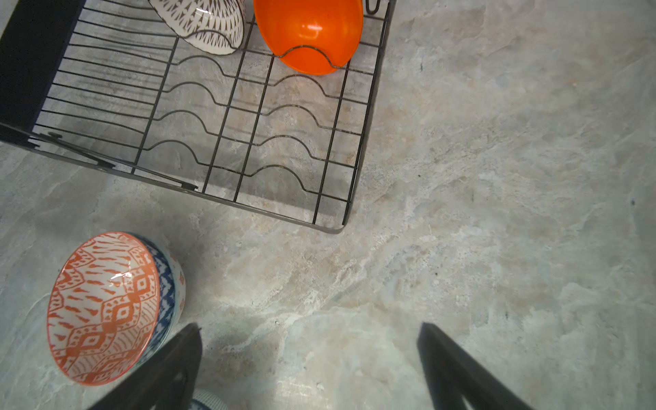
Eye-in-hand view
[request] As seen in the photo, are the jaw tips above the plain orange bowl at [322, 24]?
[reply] no
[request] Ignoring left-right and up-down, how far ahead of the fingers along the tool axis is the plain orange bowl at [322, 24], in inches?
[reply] 9.6 in
